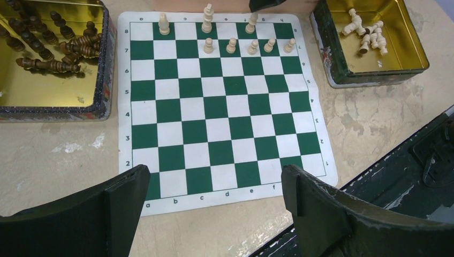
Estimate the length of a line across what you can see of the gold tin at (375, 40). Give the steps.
True size ≈ 18.3 cm
Edge pixels: (319, 44), (418, 38)
Size in the image = √((418 − 319)² + (44 − 38)²) = 99 px
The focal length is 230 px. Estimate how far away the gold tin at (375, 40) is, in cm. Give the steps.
Depth = focal length × true size ÷ size in the image = 230 × 18.3 ÷ 99 = 42.5 cm
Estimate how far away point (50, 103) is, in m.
0.33
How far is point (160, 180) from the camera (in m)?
0.33
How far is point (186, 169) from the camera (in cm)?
33.8
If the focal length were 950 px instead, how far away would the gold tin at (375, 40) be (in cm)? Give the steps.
Depth = focal length × true size ÷ size in the image = 950 × 18.3 ÷ 99 = 175.6 cm
